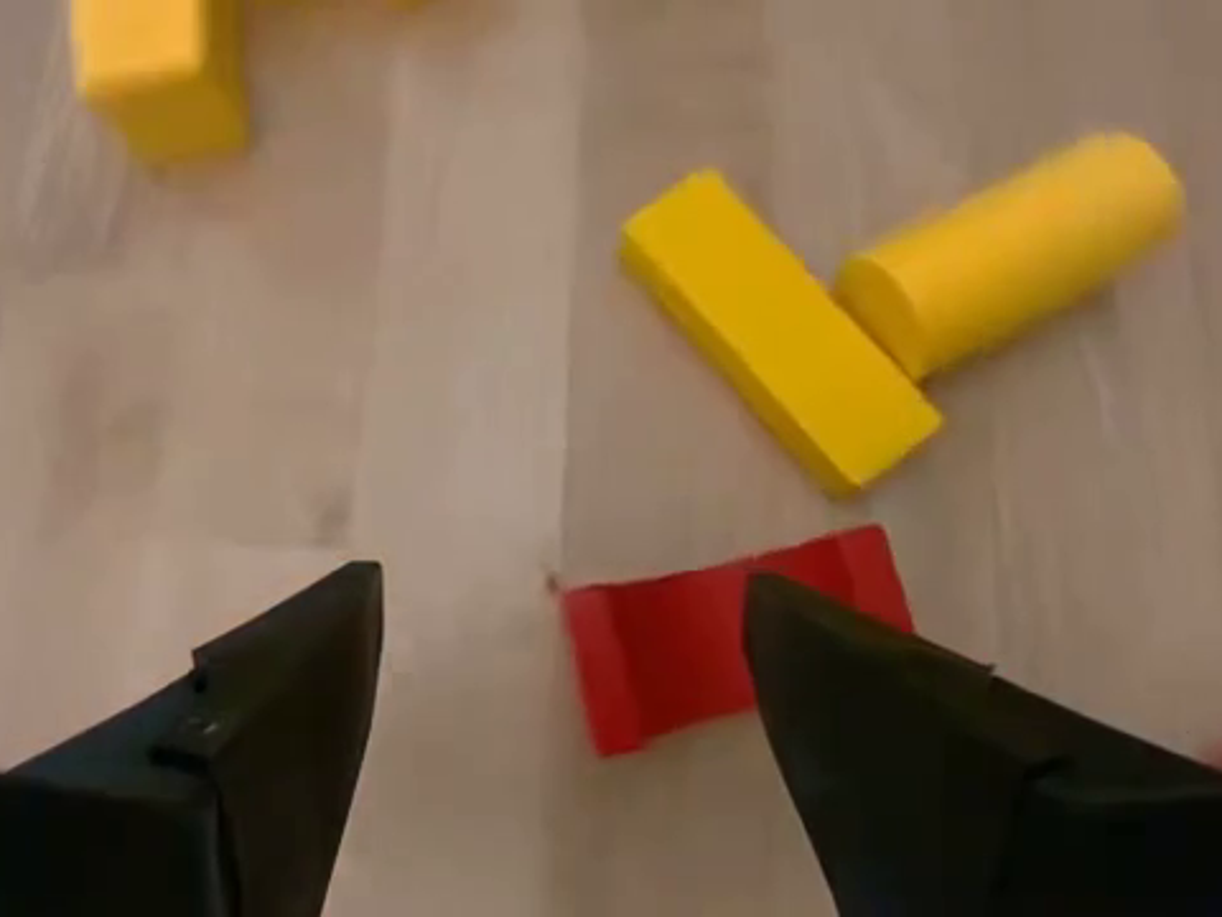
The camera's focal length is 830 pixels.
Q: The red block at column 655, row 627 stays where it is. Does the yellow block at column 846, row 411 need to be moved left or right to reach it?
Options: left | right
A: left
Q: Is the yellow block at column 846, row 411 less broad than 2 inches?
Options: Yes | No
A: Yes
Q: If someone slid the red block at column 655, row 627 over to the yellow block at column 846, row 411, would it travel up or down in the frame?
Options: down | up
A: up
